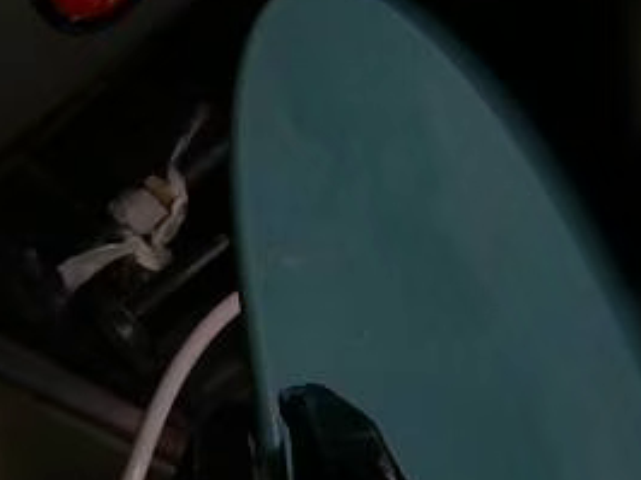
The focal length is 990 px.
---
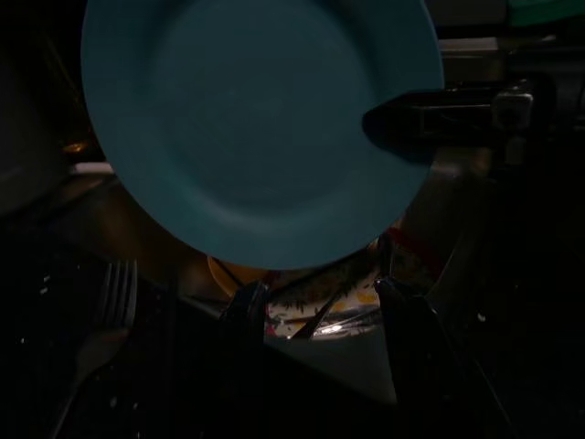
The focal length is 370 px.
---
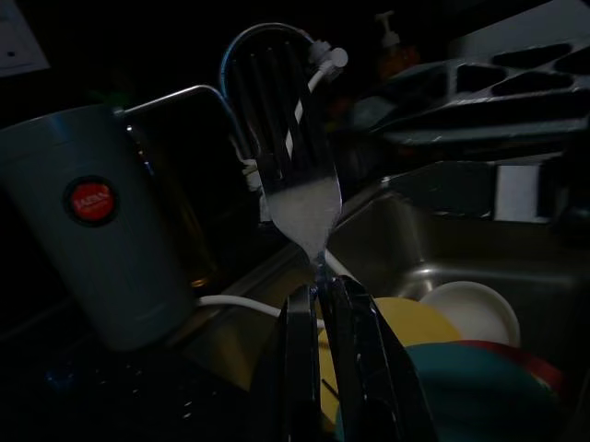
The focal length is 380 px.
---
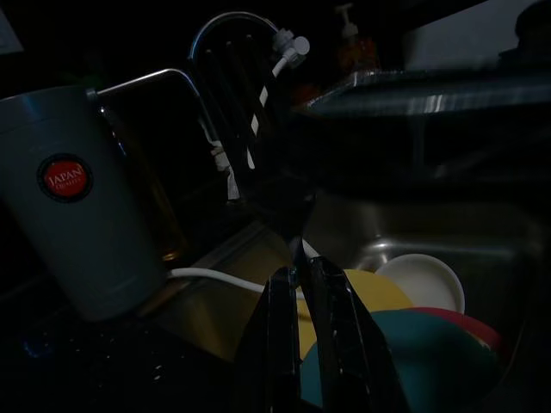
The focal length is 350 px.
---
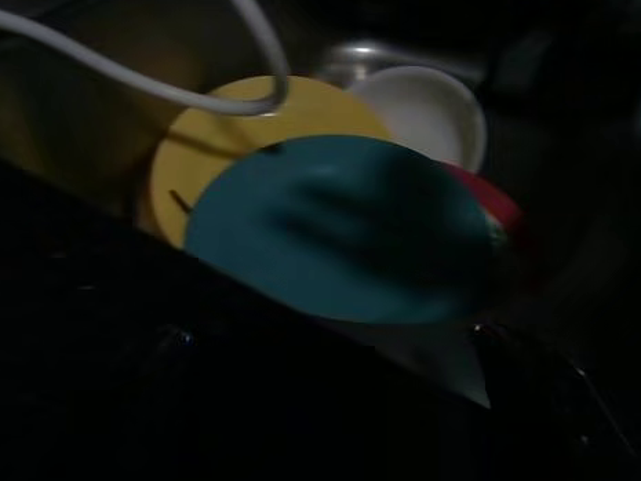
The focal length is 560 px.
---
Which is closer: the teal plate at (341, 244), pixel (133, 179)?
the teal plate at (341, 244)
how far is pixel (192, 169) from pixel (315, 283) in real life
roughly 15.7cm
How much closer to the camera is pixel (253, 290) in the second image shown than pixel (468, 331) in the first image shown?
10.2cm
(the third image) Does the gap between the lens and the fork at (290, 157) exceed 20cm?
nope
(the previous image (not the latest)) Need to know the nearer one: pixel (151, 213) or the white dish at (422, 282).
pixel (151, 213)
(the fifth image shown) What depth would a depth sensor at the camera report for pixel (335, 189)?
roughly 42.4cm
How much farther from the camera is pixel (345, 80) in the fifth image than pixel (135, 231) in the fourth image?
19.2cm
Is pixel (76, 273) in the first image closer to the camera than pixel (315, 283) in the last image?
nope
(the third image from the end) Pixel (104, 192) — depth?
roughly 34.5cm
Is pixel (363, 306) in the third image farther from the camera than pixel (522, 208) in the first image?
nope
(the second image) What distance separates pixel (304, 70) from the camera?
roughly 20.7cm
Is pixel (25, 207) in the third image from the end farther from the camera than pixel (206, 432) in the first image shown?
yep
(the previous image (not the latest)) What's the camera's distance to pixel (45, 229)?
roughly 33.6cm
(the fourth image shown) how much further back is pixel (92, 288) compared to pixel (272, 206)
roughly 24.0cm
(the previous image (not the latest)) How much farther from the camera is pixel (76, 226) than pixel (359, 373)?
roughly 27.5cm
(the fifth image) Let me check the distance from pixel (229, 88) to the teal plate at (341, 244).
roughly 18.6cm
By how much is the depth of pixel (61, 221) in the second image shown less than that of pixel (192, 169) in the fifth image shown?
10.4cm
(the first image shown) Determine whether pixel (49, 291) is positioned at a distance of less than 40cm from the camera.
nope
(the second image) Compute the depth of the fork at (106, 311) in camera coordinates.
roughly 20.1cm
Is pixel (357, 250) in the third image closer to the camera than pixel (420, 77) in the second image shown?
nope
